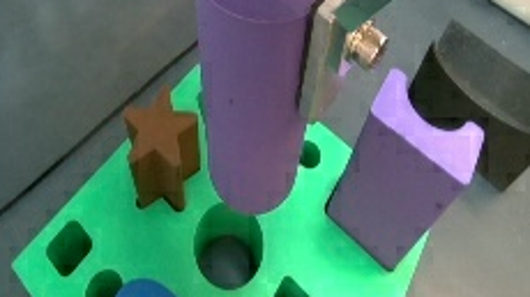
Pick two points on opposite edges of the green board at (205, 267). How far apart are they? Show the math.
Physical size ~ 29.5 cm
Opposite edges: (14, 267), (415, 267)
Size in the image = 415 - 14 = 401 px
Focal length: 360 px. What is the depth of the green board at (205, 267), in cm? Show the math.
Distance = focal length * physical size / size in the image = 360 * 29.5 / 401 = 26.5 cm
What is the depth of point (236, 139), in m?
0.147
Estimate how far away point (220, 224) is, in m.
0.310
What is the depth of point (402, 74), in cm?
22.3
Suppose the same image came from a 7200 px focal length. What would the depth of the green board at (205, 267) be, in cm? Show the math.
Distance = focal length * physical size / size in the image = 7200 * 29.5 / 401 = 529.7 cm
